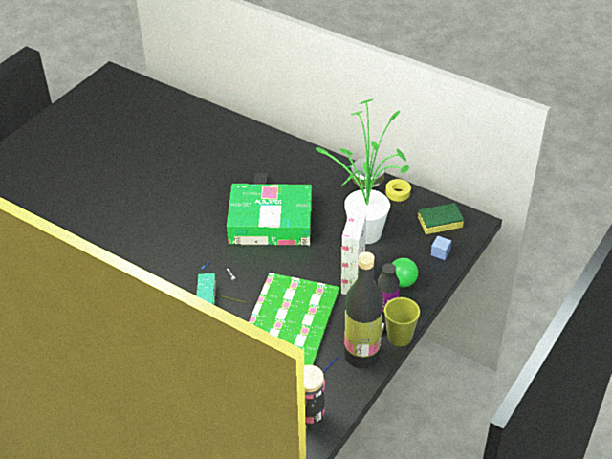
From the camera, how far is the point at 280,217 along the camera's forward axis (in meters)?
2.356

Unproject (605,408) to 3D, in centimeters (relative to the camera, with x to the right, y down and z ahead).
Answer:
(89.6, 53.6, 296.4)

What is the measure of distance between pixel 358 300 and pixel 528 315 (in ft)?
4.611

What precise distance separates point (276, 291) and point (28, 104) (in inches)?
80.30

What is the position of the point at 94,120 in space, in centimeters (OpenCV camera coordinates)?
(-58.3, -30.1, 273.0)

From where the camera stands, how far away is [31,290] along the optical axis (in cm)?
197.4

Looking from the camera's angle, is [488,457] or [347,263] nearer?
[488,457]

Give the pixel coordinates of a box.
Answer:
[270, 214]

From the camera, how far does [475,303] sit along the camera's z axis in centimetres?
292.8

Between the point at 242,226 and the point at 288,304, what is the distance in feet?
0.779

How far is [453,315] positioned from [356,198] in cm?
81.5

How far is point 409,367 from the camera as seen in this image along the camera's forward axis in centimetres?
308.3

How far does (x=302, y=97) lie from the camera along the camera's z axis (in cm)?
280.2

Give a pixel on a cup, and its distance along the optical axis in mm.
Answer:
[401, 320], 2171 mm

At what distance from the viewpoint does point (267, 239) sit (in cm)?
236.5

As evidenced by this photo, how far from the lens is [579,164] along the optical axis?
375.4 cm

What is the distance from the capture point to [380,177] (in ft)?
8.211

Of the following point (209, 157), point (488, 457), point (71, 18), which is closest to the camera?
point (488, 457)

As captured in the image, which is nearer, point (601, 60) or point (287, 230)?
point (287, 230)
